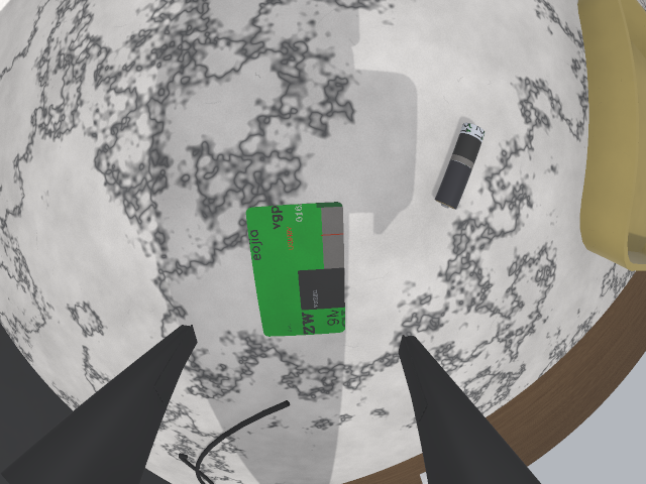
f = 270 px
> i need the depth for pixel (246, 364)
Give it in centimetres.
It's 18.0cm away.
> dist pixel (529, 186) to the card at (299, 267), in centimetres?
Just about 16.9cm.
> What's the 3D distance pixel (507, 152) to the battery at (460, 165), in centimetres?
Around 5.0cm.
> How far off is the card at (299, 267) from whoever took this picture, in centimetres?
Roughly 15.9cm from the viewpoint.
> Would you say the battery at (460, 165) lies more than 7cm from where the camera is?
Yes.
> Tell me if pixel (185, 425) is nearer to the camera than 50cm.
Yes.
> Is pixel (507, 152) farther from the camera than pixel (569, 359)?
No.
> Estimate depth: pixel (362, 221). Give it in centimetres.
That's 15.4cm.
